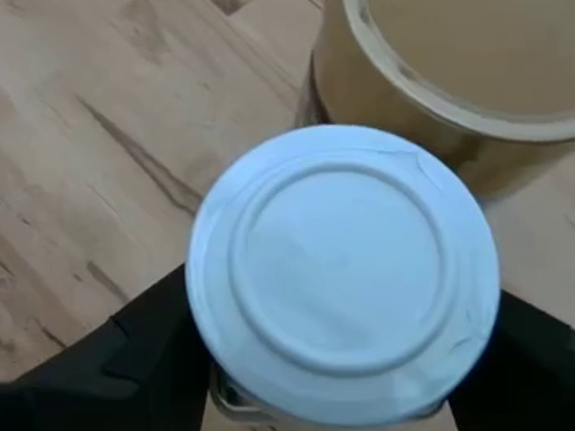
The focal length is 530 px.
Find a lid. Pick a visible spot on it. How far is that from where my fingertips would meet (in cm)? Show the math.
Where the fingertips would meet: at (327, 280), depth: about 10.9 cm
Lid: at (344, 285), depth: about 7.2 cm
Forward = object depth - fingertip depth = 7.2 - 10.9 = -3.7 cm
Right of the fingertips: about -0.1 cm
Down from the fingertips: about -0.5 cm
Total distance = sqrt(forward^2 + right^2 + down^2) = sqrt((-3.7)^2 + (-0.1)^2 + (-0.5)^2) = 3.7 cm
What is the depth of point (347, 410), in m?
0.07
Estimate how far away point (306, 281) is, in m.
0.07
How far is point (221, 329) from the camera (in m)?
0.07
